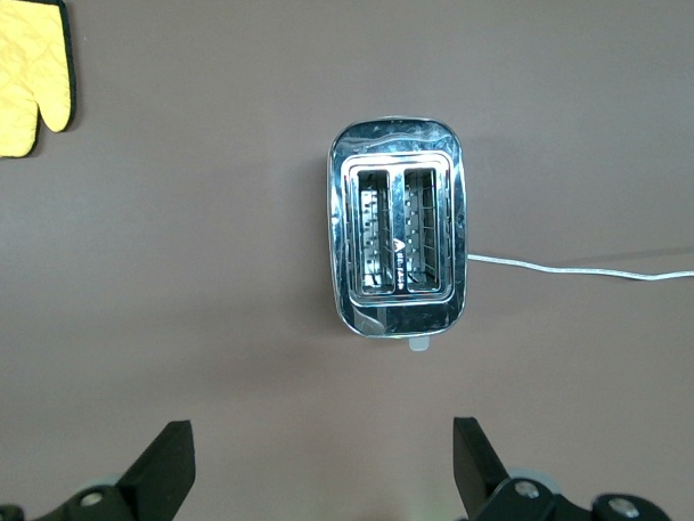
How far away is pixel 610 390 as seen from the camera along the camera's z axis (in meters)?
0.702

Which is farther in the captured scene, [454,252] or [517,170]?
[517,170]

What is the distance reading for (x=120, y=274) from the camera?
0.681m

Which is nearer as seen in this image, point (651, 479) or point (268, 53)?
point (268, 53)

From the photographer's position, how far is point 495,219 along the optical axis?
2.217ft

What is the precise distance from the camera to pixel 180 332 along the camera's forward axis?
0.691 m

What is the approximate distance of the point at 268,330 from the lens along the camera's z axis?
0.692 metres

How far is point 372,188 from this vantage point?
0.519 m

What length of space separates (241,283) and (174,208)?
151 millimetres

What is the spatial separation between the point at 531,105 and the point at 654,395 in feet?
1.663

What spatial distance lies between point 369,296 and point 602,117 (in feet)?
1.544

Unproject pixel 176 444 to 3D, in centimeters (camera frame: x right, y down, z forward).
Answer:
(-5.3, 5.7, 13.7)

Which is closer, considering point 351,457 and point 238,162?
point 238,162

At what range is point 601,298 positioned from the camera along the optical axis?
2.256 ft

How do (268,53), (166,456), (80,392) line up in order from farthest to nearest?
(80,392) > (268,53) > (166,456)

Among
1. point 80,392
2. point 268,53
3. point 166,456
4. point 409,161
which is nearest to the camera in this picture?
point 166,456

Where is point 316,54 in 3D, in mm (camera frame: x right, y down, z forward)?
(-45, -304, 653)

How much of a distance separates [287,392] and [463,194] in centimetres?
41.8

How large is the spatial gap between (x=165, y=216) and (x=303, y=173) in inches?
8.65

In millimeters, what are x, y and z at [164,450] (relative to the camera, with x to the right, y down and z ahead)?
(-54, 56, 129)

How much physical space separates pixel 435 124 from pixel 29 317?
2.196ft

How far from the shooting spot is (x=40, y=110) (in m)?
0.638

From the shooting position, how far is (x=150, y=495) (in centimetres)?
11.9
